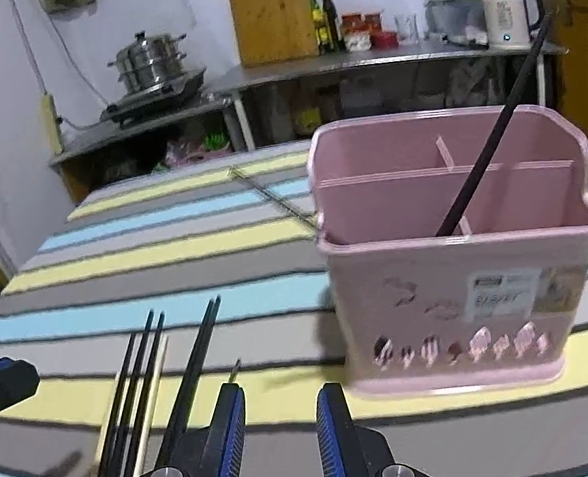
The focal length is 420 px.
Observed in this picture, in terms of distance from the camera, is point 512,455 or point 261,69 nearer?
point 512,455

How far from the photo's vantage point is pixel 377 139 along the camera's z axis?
255mm

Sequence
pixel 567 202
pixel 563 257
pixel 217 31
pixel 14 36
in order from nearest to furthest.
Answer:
pixel 563 257, pixel 567 202, pixel 14 36, pixel 217 31

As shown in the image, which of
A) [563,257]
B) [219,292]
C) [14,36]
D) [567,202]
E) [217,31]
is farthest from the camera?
[217,31]

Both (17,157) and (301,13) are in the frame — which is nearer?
(17,157)

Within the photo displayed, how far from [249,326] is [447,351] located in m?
0.163

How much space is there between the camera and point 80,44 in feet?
5.265

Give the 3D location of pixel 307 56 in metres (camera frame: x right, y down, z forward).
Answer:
(0.058, -0.713, 1.529)

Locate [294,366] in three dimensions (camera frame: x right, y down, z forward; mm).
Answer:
(0, 88, 280)

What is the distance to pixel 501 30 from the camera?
1084 mm

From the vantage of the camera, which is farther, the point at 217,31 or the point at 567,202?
the point at 217,31

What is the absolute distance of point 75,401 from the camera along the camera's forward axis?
0.293 metres

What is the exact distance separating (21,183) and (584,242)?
1.563 m

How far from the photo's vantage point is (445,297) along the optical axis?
0.197m

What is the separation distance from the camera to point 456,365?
0.736 feet

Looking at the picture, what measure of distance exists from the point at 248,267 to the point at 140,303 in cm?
11.2

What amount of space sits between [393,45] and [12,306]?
146.5 centimetres

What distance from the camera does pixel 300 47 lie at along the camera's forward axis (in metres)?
1.521

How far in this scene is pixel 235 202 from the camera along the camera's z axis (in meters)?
0.535

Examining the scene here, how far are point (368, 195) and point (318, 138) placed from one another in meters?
0.049

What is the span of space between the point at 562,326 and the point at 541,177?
3.26 inches

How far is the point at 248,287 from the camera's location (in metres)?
0.372

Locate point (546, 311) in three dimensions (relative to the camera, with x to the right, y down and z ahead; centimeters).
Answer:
(13.5, 3.5, 19.3)
